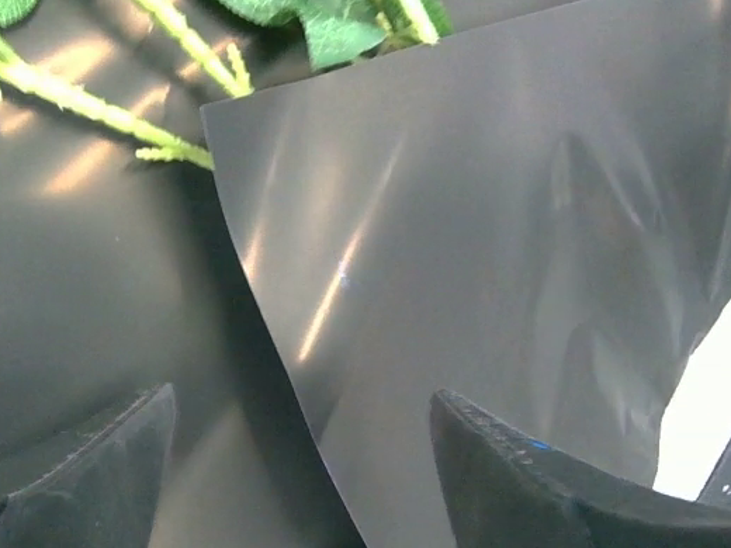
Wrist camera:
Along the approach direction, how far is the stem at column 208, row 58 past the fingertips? 0.081m.
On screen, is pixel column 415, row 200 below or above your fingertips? Above.
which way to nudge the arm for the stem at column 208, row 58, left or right Left.
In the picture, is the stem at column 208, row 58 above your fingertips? Yes.
